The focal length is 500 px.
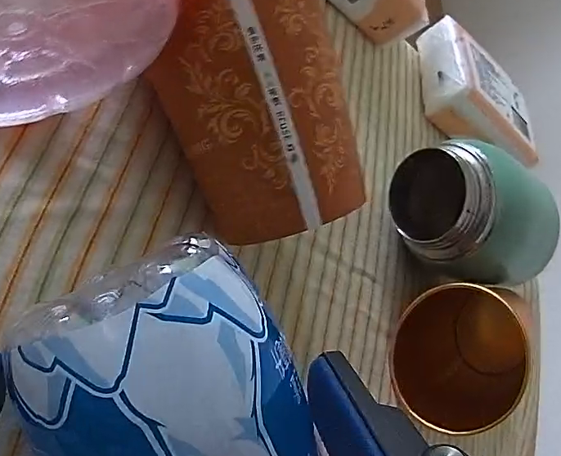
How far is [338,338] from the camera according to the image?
218mm

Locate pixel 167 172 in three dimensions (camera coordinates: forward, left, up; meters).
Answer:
(0.174, 0.040, 0.020)

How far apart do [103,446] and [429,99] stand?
32.4 cm

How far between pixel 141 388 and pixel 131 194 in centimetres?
9.3

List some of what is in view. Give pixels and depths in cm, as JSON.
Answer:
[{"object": "cup", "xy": [460, 359], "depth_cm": 28.1}]

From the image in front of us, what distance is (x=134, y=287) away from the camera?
3.69 inches

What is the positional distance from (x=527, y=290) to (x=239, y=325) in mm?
432

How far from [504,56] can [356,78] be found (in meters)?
1.18

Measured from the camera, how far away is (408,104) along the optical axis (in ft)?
1.10

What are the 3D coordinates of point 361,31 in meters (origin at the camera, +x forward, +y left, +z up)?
(0.315, -0.058, 0.128)

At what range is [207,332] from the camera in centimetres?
8.8

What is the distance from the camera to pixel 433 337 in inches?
10.58

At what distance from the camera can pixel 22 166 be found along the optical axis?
13.5 centimetres

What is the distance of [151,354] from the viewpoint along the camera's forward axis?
0.08m

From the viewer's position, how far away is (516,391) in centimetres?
21.0

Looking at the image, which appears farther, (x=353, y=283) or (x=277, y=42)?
(x=353, y=283)

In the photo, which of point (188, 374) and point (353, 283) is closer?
point (188, 374)

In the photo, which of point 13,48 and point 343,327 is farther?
point 343,327
